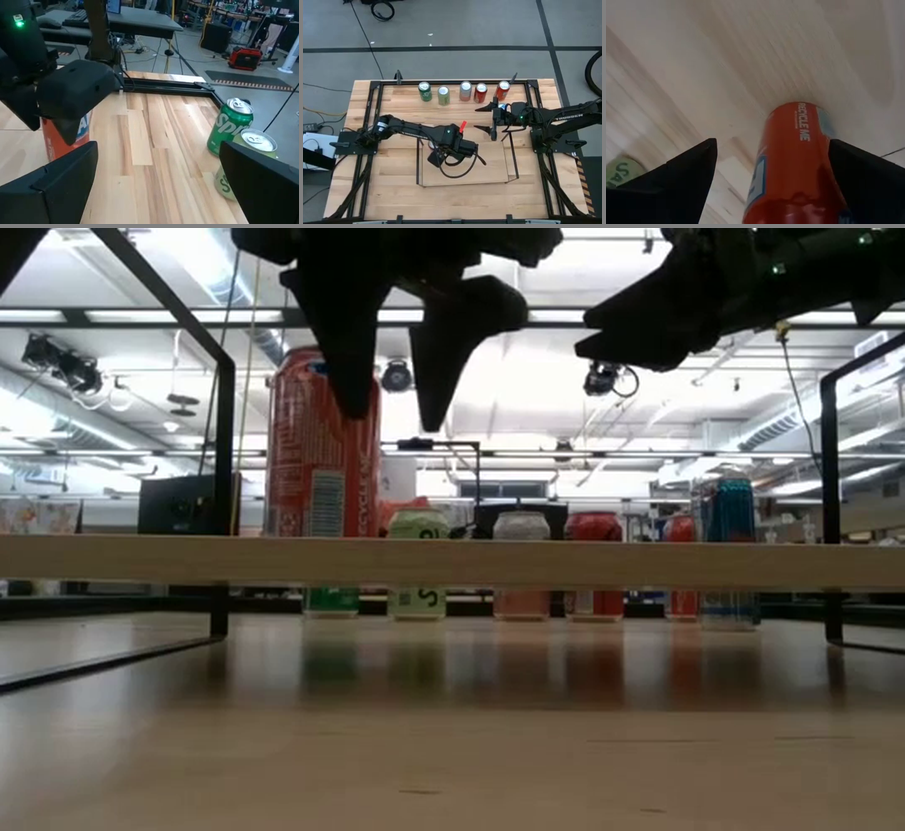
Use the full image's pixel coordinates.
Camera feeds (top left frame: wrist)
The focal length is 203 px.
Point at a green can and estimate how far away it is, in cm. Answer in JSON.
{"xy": [228, 127], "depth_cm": 40.3}
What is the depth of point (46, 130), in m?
0.284
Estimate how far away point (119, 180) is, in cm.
36.5
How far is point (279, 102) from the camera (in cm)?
271.5
